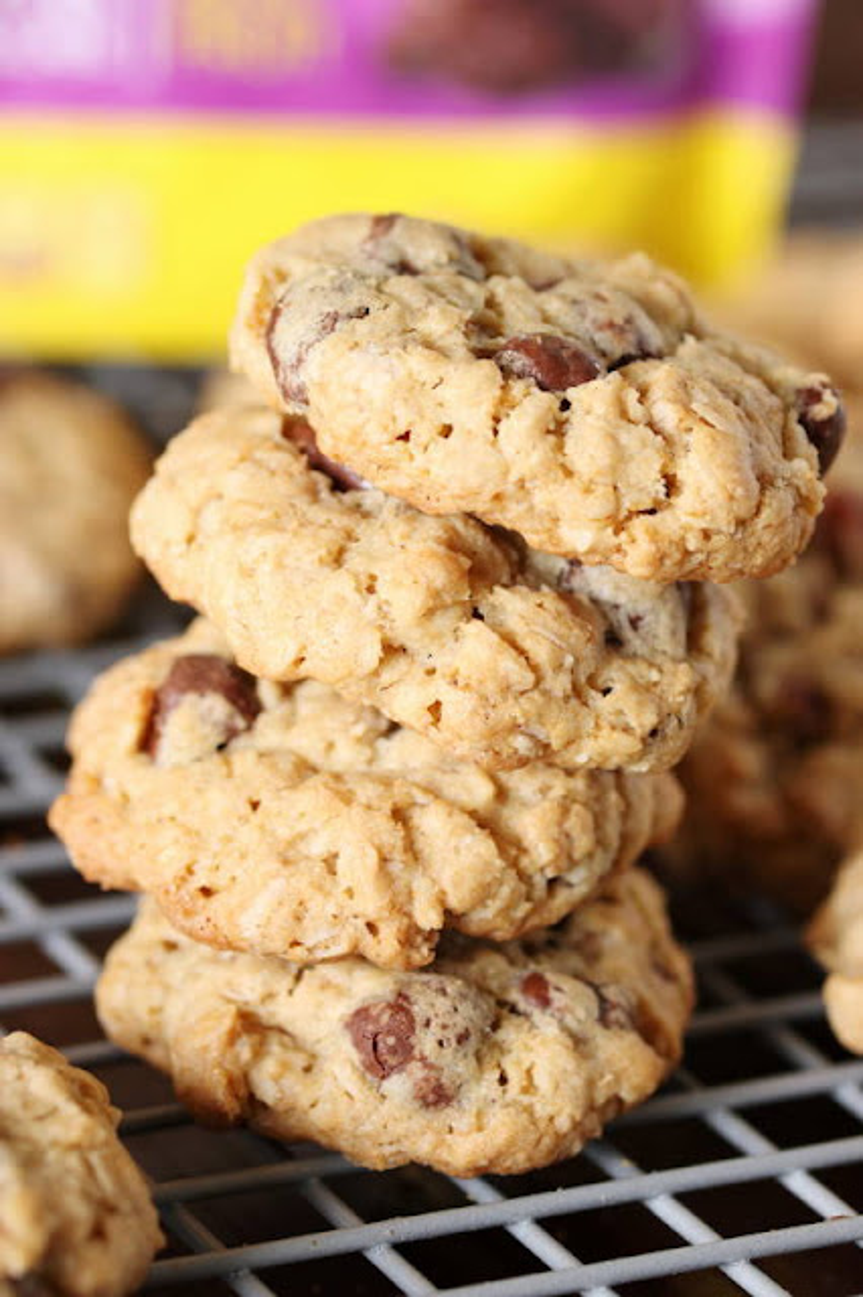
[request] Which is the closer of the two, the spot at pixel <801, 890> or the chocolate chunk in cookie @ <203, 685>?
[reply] The nearer one is the chocolate chunk in cookie @ <203, 685>.
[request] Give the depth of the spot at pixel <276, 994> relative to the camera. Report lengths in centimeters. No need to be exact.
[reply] That's 27cm.
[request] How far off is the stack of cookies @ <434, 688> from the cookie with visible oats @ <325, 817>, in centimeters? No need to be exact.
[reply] 2cm or so.
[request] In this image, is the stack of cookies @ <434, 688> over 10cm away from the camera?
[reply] Yep
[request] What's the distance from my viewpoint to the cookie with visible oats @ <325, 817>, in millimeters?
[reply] It's about 263mm away.
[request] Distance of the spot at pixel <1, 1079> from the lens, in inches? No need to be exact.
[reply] The spot at pixel <1, 1079> sits about 10in away.
